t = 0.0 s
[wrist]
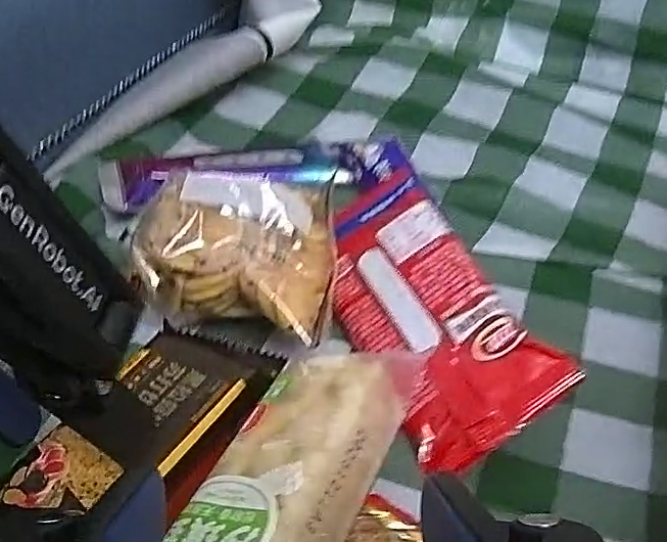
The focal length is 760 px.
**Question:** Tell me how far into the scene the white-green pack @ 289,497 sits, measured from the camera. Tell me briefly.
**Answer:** Close to 20.2 cm.

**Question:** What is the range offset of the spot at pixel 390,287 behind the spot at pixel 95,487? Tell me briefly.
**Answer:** 8.4 cm more distance.

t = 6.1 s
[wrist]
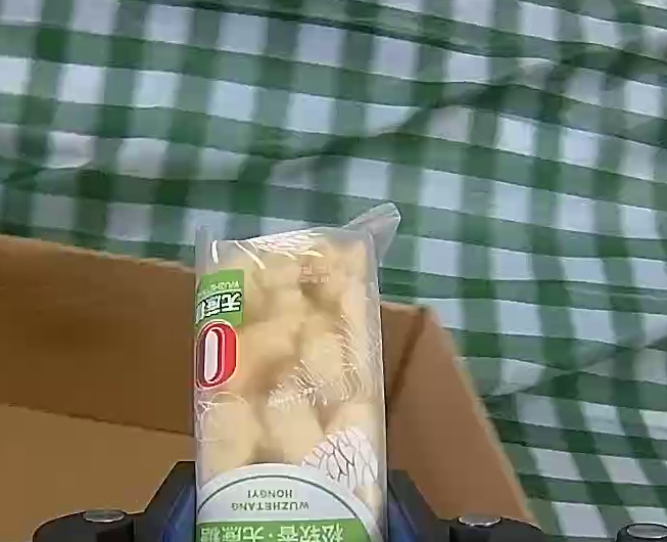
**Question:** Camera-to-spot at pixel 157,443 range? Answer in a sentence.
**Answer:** Its depth is about 41.3 cm.

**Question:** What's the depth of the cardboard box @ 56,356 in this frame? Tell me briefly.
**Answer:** Close to 39.7 cm.

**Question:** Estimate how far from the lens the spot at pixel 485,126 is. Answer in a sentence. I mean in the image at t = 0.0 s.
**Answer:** Its depth is about 43.2 cm.

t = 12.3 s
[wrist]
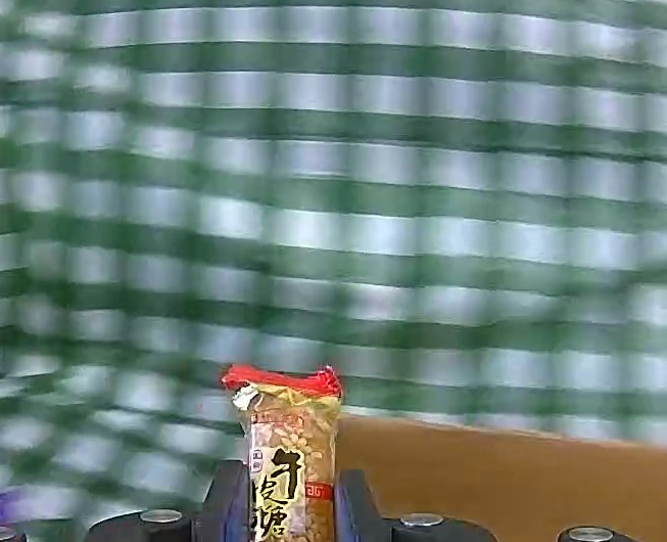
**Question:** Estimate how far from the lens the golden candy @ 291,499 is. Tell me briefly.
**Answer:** Depth: 12.8 cm.

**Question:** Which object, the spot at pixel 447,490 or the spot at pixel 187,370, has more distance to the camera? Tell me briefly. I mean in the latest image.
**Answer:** Probably the spot at pixel 187,370.

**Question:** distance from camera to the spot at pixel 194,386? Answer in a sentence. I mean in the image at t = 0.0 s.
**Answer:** I'd say 25.4 cm.

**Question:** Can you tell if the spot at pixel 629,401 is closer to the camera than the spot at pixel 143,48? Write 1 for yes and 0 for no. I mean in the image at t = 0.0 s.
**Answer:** 1

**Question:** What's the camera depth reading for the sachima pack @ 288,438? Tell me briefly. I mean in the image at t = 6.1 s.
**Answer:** 13.2 cm from the camera.

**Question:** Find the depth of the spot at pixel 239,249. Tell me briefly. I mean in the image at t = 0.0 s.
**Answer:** Estimated at 29.2 cm.

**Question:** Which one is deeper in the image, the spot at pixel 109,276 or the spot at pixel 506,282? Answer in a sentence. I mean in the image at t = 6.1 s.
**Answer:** It would be the spot at pixel 506,282.

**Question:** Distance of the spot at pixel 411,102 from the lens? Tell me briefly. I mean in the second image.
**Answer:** Looks like 61.1 cm.

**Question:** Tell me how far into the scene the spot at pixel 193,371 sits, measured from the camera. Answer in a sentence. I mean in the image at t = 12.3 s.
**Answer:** I'd estimate 64.5 cm.

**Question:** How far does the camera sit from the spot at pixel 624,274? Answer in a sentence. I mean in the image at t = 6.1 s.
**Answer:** The spot at pixel 624,274 sits about 60.2 cm away.

